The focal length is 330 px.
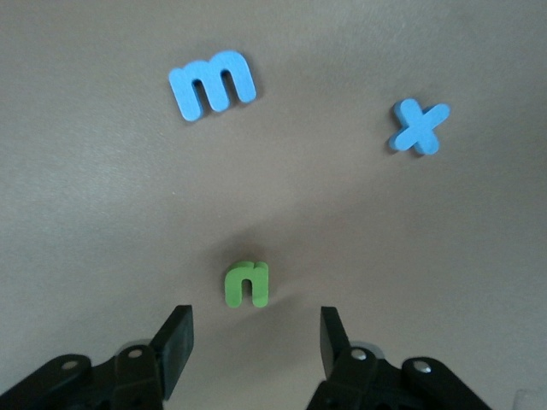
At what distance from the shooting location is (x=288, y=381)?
20.2 cm

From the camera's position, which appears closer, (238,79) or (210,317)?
(238,79)

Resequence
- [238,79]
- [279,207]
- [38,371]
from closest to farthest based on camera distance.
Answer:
[38,371]
[238,79]
[279,207]

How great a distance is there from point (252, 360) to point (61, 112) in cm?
16.9

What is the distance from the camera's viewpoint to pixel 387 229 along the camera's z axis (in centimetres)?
17.9

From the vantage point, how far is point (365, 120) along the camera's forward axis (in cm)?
16.4

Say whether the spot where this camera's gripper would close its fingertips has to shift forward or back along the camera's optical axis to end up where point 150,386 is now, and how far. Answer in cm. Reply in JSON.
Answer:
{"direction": "back", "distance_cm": 7.5}

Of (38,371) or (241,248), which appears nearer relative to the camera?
(38,371)

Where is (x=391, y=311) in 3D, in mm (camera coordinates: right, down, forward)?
(67, 60, 191)

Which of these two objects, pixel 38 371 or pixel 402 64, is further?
pixel 402 64

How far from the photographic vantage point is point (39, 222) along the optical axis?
0.172m

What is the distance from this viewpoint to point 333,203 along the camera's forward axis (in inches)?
6.86

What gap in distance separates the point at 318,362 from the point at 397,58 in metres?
0.173

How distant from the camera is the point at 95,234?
0.574ft

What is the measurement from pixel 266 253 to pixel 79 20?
14.2cm

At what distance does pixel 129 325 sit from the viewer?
7.46 inches

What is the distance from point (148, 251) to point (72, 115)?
7.7 centimetres

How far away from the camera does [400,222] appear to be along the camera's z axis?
178mm

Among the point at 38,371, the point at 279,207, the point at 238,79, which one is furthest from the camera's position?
the point at 279,207

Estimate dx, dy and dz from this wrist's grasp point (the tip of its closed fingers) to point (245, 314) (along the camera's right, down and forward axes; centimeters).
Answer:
(-0.7, -0.1, 2.5)

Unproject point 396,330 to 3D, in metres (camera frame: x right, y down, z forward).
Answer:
(0.071, 0.072, 0.195)

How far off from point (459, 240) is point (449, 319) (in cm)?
4.9

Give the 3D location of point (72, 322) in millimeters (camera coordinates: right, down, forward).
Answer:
(-117, 65, 188)

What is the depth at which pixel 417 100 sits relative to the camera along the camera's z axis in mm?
162

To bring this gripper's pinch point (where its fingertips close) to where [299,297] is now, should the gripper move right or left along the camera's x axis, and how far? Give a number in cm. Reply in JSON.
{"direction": "right", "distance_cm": 2.4}

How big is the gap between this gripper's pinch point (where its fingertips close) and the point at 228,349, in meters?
0.042

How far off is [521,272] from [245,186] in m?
0.164
